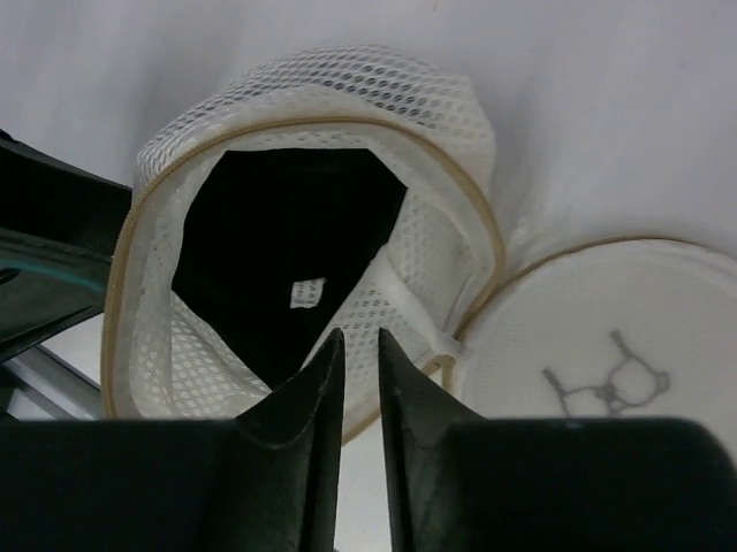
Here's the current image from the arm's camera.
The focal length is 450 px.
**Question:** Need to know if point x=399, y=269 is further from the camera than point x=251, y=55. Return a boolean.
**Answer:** False

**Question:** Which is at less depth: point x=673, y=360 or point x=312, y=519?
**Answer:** Point x=312, y=519, by the look of it.

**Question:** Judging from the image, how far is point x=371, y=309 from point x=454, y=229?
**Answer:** Around 5.1 cm, point to point.

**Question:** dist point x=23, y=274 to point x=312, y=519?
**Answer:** approx 12.4 cm

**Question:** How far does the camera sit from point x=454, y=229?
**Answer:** About 19.9 cm.

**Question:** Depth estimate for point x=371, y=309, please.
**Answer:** 19.4 cm, roughly.

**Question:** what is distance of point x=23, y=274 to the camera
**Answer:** Roughly 13.4 cm.

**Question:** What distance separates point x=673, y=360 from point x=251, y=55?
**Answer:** It comes to 27.1 cm.

